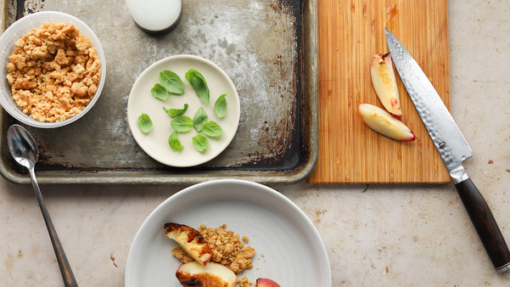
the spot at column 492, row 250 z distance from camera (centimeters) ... 58.7
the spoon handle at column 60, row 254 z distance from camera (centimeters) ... 58.3
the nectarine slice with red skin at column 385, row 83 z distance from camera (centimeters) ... 58.7
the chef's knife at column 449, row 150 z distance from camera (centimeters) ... 59.1
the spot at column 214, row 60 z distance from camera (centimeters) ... 59.1
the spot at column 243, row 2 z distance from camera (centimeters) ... 59.3
